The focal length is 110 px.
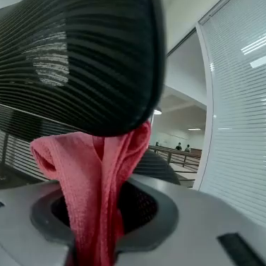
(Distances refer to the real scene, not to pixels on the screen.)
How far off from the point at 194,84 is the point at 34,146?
8.248ft

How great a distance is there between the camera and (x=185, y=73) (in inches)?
71.29

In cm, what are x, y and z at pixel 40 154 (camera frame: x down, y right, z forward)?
(2.1, -7.5, 6.7)

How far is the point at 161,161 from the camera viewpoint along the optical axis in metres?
0.131

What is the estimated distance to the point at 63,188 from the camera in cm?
5.7

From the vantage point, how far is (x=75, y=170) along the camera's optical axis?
0.222 ft

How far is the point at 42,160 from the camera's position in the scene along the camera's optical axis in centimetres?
6.8

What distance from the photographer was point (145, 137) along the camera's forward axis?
0.082m

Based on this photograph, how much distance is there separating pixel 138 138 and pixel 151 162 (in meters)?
0.060

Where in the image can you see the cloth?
(90, 196)

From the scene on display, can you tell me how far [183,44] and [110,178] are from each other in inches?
65.28

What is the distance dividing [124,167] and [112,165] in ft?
0.037

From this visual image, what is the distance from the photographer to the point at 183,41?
3.449 feet

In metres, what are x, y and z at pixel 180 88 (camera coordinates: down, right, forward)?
(-0.796, 0.922, 1.882)

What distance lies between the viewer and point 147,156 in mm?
130
